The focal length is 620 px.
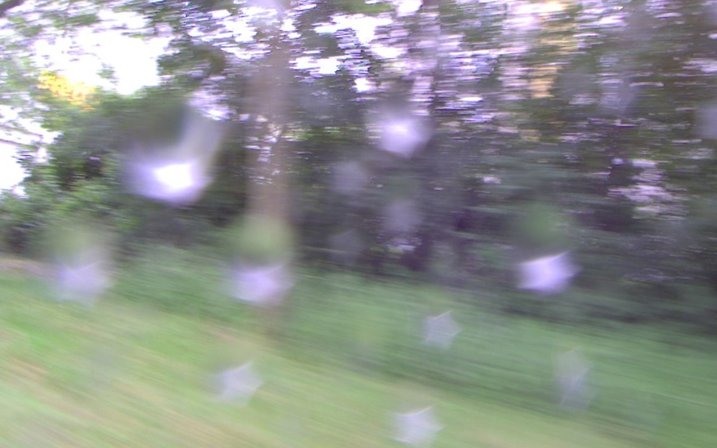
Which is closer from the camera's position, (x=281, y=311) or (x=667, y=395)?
(x=667, y=395)

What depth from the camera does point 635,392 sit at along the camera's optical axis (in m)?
5.15

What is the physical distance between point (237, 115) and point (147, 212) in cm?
384

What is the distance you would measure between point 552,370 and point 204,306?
16.3ft

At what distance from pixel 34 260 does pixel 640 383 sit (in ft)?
53.2

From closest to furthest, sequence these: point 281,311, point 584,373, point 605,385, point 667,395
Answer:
point 584,373, point 667,395, point 605,385, point 281,311

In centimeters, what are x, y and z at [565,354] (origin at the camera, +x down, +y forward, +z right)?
(135, 635, 223)

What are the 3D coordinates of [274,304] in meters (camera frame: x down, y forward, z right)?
(0.92, 7.47, -0.97)

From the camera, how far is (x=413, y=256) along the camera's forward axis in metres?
16.1

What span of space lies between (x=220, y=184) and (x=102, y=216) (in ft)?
11.0

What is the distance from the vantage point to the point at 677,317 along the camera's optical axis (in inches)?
364

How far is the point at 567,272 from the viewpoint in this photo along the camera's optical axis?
977cm

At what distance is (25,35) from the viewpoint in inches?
627

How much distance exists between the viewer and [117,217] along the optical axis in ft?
51.6

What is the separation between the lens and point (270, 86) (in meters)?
7.61

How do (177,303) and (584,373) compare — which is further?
(177,303)

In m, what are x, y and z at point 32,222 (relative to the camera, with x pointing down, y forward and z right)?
(0.01, 17.98, -8.55)

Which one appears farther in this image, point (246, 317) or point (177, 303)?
point (177, 303)

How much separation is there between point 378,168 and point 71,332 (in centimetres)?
690

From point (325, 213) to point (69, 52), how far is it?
340 inches

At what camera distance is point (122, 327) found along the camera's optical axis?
286 inches

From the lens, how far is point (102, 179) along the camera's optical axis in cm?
2182

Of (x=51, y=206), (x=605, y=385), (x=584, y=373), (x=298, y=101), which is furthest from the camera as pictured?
(x=51, y=206)
